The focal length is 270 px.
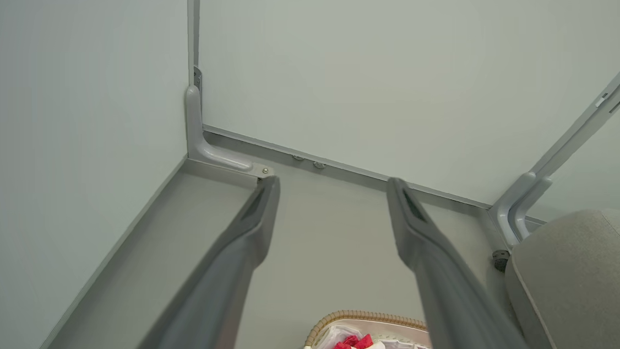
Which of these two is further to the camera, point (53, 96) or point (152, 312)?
point (152, 312)

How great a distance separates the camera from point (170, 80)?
1.585ft

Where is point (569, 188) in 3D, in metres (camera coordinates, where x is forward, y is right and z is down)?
(0.766, 0.808, 0.045)

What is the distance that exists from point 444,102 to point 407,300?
482 mm

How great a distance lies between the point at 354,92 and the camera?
2.132ft

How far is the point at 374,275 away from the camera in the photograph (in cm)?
63.6

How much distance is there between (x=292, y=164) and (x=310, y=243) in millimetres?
289

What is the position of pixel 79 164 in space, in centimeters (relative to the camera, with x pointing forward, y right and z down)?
(33.2, -28.0, -1.3)

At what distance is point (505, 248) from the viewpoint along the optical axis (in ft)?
2.655

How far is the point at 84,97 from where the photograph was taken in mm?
309

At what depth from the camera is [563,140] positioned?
672 mm

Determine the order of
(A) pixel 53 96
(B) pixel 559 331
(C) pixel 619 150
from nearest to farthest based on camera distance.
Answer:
(A) pixel 53 96 < (B) pixel 559 331 < (C) pixel 619 150

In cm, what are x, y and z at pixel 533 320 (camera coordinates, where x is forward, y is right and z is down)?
(53.1, 47.7, 31.3)

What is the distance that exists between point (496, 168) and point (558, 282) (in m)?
0.347

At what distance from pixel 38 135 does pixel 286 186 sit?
0.552m

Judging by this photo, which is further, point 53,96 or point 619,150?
point 619,150

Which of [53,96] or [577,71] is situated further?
[577,71]

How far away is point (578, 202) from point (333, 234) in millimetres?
818

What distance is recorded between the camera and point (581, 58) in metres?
0.539

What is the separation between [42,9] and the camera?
22.9 cm

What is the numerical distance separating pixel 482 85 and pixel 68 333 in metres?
0.934

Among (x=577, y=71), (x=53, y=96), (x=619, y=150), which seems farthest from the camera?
(x=619, y=150)

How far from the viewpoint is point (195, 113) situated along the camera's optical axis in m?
0.588
